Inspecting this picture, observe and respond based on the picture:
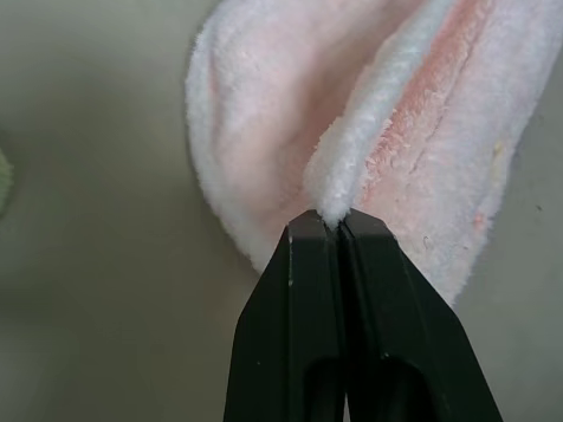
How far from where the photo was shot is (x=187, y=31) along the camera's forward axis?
16.6 cm

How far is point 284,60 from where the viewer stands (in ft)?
0.552

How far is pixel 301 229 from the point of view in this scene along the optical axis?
0.082m

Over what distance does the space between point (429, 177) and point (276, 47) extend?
7.5 centimetres

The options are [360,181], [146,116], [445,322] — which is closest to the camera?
[445,322]

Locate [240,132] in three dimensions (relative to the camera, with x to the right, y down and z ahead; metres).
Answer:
(-0.014, -0.026, 0.156)

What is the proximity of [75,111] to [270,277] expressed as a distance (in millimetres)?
109

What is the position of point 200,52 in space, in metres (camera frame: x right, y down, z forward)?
(-0.029, -0.057, 0.164)

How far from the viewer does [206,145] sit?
154 mm

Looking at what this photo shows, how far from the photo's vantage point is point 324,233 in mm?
82

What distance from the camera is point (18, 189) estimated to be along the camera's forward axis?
0.136 meters

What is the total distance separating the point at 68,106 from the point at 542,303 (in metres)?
0.182

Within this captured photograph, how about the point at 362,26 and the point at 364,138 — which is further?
the point at 362,26

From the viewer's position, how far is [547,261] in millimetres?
182

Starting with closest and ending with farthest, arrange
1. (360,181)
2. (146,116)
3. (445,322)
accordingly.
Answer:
(445,322), (360,181), (146,116)

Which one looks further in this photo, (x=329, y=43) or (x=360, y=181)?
(x=329, y=43)

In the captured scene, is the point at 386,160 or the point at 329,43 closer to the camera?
the point at 386,160

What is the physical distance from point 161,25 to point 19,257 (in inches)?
3.63

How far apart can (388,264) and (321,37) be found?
128 mm

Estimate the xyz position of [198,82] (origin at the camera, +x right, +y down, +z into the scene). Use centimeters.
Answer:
(-2.9, -4.5, 16.0)

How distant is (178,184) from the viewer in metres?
0.151

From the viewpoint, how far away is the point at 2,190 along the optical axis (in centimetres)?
13.0

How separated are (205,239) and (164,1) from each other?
0.298ft
